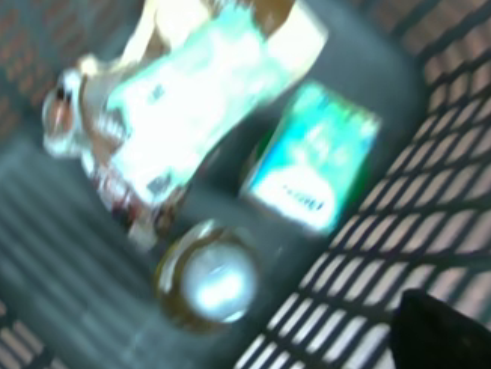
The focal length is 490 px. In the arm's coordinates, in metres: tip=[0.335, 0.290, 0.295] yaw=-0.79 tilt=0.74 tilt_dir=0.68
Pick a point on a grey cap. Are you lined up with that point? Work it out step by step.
Grey cap: at (219, 277)
Spot straight below the gripper: (155, 289)
Gap right in the image ≈ 0.024 m
Gap up in the image ≈ 0.006 m
Image right, in the arm's axes = (cos(yaw), sin(yaw)) = (cos(-0.79), sin(-0.79)) = (0.704, -0.710)
Image up, in the arm's axes = (-sin(yaw), cos(yaw)) = (0.710, 0.704)
Move = gap right × image right + gap up × image up = 0.024 × (0.704, -0.710) + 0.006 × (0.710, 0.704) = (0.021, -0.013) m
New position = tip + move = (0.335, 0.290) + (0.021, -0.013) = (0.356, 0.277) m
Length of the move = √(0.021² + (-0.013)²) = 0.025 m
Lined up (within 0.02 m)? 0.025 ≥ 0.02, so no
